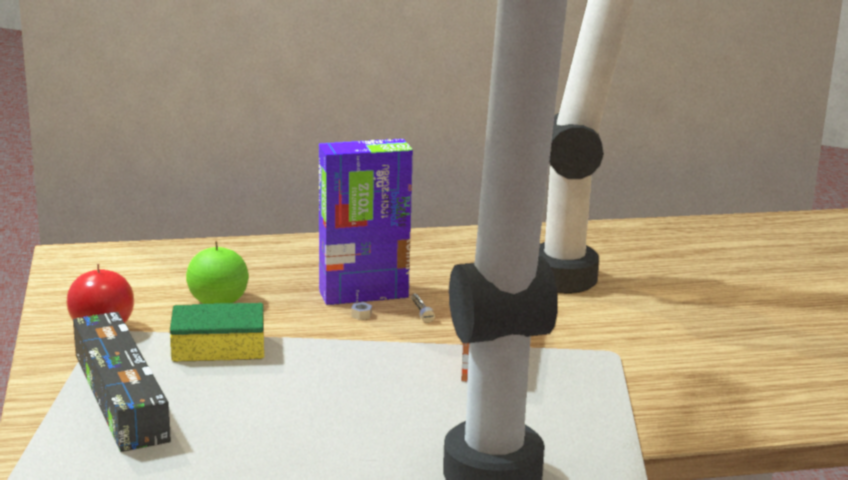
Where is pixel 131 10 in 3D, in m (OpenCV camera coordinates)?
(-0.352, -0.276, 1.597)

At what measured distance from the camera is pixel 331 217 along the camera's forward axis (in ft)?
4.44

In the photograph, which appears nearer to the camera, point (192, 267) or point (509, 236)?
point (509, 236)

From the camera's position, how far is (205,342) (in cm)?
125.1

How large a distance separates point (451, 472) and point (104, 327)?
1.234ft

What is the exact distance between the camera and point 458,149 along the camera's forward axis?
174.5cm

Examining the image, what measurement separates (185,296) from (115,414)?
12.32 inches

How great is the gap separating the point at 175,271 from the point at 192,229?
26.2cm

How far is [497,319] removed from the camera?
3.264ft

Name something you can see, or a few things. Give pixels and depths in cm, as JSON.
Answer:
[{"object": "box", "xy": [364, 220], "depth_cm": 136.4}, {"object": "bolt", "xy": [424, 310], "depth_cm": 135.1}]

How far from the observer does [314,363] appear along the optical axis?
1262 millimetres

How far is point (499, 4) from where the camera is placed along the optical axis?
2.985ft

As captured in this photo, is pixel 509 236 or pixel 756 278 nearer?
pixel 509 236

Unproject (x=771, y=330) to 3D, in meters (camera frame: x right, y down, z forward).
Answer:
(0.357, 0.093, 1.363)

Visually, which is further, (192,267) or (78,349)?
(192,267)

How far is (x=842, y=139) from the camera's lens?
4.24 m

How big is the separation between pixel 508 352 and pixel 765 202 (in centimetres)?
95.3

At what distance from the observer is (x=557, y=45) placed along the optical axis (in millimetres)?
914
